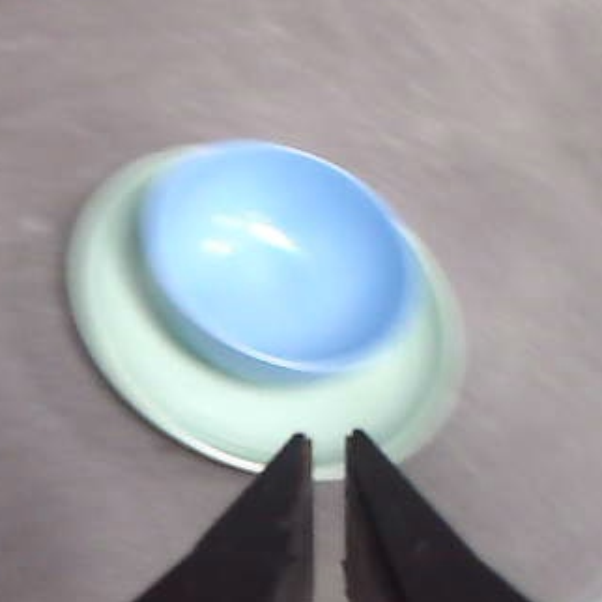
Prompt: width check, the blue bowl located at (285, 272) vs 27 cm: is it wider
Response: Nope.

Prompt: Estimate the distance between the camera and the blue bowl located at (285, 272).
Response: 46.6 cm.

